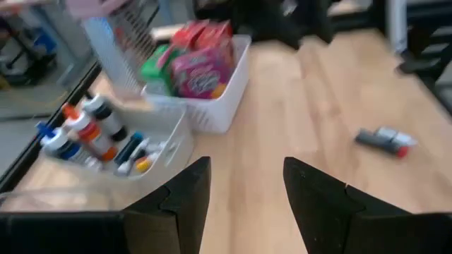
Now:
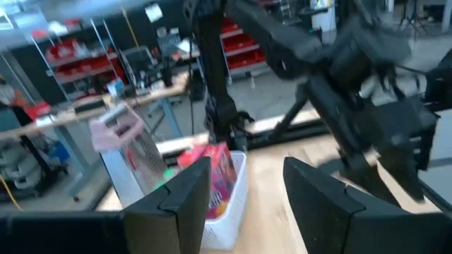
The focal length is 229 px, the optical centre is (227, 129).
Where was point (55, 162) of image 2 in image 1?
[41, 50]
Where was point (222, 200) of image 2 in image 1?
[220, 82]
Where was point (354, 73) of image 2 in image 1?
out of view
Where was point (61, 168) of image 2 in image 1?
[49, 57]
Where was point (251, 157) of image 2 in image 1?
[254, 51]
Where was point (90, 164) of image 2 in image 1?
[81, 55]
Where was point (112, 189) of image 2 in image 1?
[103, 73]
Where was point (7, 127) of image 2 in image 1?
out of view
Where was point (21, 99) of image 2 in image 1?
out of view
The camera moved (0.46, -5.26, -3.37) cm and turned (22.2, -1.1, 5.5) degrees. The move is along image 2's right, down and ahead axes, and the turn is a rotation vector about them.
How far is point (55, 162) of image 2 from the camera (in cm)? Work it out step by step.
In image 1: (41, 50)
Lens distortion: small
With the camera's turn undone = (41, 50) rotated by (-22.2, 1.1, -5.5) degrees = (53, 159)
Disparity in y = 159 - 162 = -3 px, too small to triangulate
Estimated depth ~ 284.2 cm
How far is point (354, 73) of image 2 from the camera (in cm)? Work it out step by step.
In image 1: out of view, so can't triangulate
Estimated depth ~ 27.4 cm
